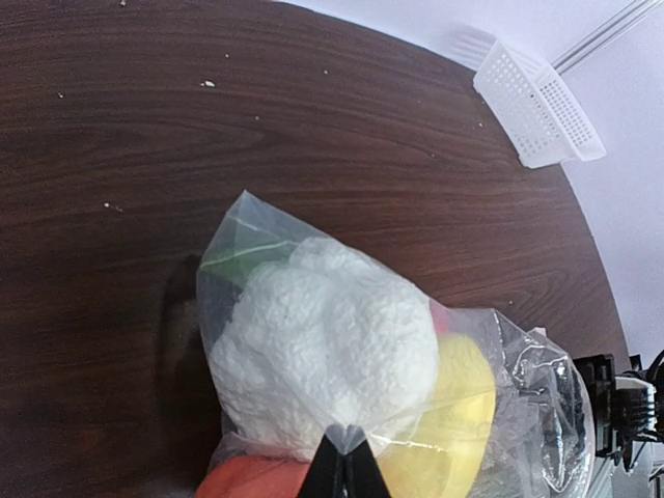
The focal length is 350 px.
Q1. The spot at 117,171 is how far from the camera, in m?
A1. 0.199 m

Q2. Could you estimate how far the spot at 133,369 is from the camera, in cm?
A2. 16.7 cm

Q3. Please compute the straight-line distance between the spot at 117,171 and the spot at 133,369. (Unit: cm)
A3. 13.1 cm

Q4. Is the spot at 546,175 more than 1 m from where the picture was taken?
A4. nope

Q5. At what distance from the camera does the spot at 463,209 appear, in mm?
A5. 376 mm

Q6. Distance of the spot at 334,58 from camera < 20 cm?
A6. nope

